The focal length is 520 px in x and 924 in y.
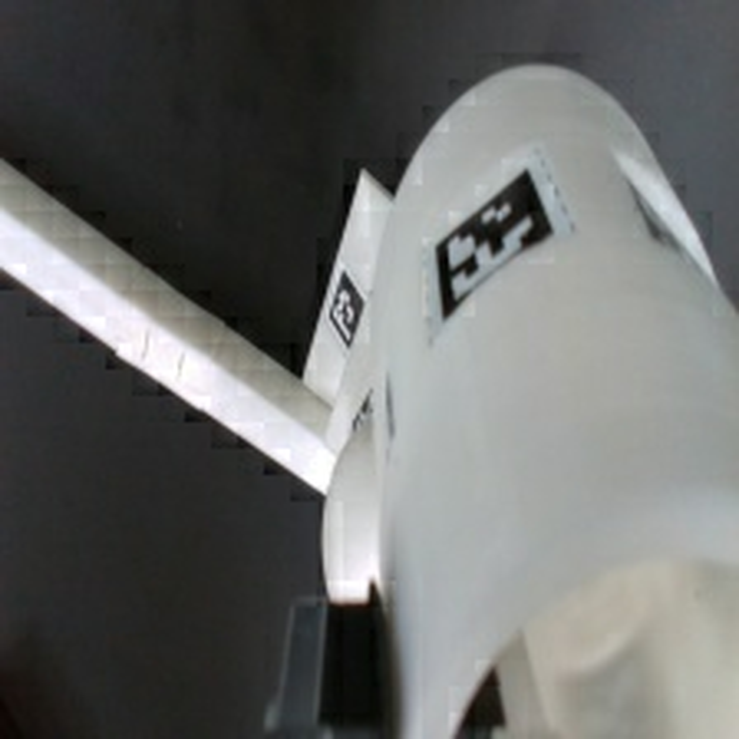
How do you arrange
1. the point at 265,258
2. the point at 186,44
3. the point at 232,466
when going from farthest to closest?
the point at 232,466, the point at 265,258, the point at 186,44

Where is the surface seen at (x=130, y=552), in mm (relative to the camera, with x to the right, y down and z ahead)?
(-176, 77, 377)

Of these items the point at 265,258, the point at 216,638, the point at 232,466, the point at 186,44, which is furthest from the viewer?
the point at 216,638

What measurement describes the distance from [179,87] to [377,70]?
0.11 m

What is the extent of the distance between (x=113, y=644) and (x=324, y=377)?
0.21 metres

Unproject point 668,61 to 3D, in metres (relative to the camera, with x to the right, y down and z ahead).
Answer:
(0.161, -0.094, 0.288)

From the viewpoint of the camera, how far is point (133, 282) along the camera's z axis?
31.0 centimetres

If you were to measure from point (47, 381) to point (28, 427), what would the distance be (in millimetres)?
27

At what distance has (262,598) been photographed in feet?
1.26

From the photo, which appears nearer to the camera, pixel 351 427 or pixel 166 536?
pixel 351 427

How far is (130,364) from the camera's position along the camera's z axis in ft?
1.12

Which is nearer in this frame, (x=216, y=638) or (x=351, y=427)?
(x=351, y=427)

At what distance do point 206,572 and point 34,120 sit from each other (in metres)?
0.20

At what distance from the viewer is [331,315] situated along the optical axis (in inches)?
12.62

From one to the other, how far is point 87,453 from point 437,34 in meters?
0.28

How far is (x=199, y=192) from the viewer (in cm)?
31.1

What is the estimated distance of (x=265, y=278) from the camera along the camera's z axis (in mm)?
323

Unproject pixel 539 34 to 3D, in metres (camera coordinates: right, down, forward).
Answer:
(0.090, -0.101, 0.286)

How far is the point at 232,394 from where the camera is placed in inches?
12.22

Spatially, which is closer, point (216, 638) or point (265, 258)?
point (265, 258)

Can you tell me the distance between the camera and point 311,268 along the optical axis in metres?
0.32

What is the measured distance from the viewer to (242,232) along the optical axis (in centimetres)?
31.6

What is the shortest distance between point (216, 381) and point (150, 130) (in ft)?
0.29
